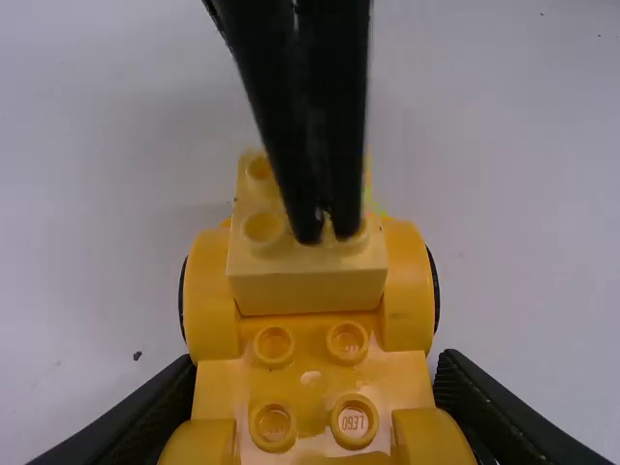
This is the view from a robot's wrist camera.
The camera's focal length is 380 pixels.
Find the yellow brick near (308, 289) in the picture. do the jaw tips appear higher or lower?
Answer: lower
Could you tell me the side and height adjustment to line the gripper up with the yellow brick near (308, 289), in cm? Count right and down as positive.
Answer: [-0.2, -3.0]
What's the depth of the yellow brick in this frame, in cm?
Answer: 7.5
